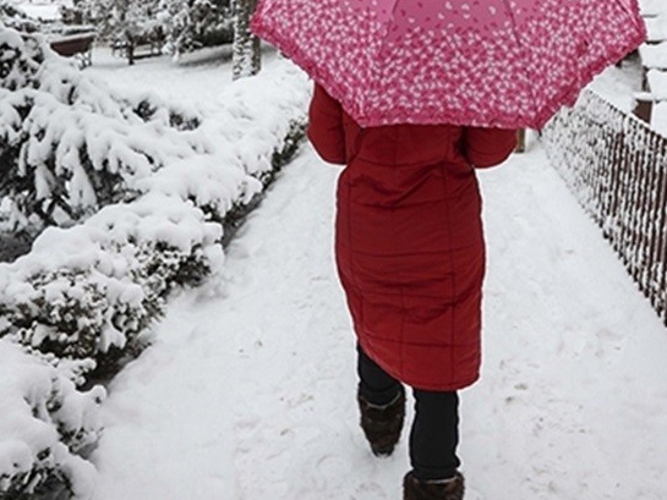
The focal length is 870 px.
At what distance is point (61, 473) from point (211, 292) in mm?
2552

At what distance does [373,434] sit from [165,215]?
261cm

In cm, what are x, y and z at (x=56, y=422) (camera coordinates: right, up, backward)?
(-108, -67, -355)

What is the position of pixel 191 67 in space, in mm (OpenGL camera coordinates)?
(-3658, 4739, -22346)

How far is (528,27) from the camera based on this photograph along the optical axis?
227cm

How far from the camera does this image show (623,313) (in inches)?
209

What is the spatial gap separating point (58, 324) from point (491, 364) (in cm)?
219

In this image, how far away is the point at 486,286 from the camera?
5714 mm

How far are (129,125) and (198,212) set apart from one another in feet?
5.54

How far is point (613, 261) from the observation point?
634 centimetres

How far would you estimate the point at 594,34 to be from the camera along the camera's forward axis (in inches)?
94.2

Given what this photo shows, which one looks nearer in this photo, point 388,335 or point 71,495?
point 388,335

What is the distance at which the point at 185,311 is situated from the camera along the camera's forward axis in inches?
219

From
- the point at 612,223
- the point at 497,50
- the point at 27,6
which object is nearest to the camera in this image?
the point at 497,50

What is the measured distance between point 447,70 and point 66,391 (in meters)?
2.18

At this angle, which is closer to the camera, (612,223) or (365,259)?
(365,259)

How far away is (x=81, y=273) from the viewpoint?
4527mm

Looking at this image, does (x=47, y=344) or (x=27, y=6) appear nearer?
(x=47, y=344)

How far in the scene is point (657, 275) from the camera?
5.24 meters

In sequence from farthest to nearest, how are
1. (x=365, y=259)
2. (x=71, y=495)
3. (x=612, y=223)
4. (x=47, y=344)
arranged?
(x=612, y=223) > (x=47, y=344) > (x=71, y=495) > (x=365, y=259)

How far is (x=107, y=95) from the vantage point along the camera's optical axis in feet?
25.2

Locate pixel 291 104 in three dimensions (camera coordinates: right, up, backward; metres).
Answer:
(-0.50, 1.80, -10.58)

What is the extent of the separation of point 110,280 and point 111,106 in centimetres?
338
